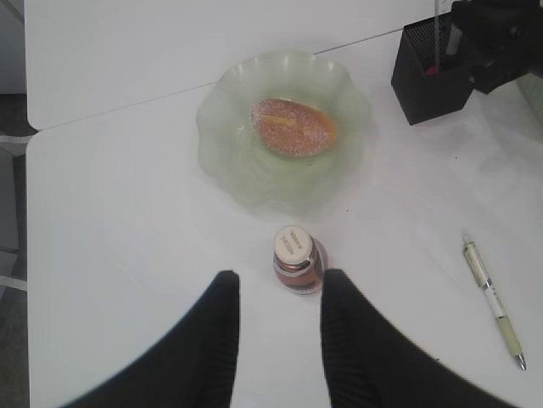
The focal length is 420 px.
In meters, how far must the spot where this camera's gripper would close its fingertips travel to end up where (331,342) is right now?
0.022

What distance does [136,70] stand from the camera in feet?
2.107

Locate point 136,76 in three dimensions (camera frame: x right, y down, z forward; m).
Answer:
(-0.206, -0.173, 0.638)

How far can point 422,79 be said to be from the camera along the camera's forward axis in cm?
45.7

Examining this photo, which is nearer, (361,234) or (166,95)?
(361,234)

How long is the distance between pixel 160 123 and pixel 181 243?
182mm

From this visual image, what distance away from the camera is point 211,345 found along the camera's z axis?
8.0 centimetres

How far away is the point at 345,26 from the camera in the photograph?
0.614 m

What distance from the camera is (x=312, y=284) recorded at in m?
0.419

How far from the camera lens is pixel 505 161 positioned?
20.26 inches

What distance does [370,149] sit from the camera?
54.5cm

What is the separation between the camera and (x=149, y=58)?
0.646 meters

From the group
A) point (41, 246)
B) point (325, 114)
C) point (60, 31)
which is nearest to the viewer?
point (325, 114)

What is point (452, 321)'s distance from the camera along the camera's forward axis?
462 millimetres

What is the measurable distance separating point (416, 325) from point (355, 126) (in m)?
0.242

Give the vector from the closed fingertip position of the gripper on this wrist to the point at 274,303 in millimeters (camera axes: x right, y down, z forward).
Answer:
(1, 102, 376)

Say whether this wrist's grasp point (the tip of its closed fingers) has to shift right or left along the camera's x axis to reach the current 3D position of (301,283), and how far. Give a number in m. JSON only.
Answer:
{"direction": "right", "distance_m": 0.027}

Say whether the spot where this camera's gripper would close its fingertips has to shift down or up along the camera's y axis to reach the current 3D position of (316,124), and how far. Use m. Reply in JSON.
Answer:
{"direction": "up", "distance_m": 0.111}

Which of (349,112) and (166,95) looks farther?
(166,95)

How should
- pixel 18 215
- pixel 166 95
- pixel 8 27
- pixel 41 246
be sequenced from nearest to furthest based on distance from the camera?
pixel 41 246 < pixel 166 95 < pixel 8 27 < pixel 18 215

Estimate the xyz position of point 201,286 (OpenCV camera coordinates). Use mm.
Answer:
(-87, 119, 516)

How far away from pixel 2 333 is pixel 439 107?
1.411m

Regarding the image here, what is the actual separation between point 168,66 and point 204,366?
0.621m

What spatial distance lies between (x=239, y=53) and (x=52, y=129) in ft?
0.991

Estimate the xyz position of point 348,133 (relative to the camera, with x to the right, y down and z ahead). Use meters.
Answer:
(0.096, -0.071, 0.526)

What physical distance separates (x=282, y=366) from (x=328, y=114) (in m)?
0.318

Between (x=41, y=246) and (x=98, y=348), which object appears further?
(x=41, y=246)
